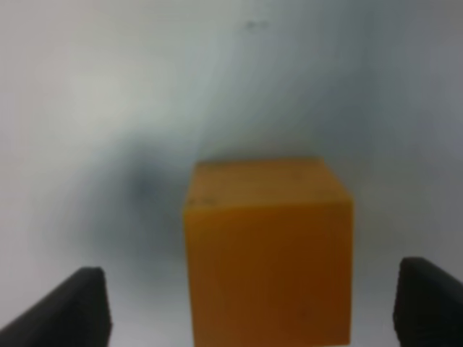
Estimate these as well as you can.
Measure the gap from the fingertips to the yellow block. A rough figure will do.
27 mm
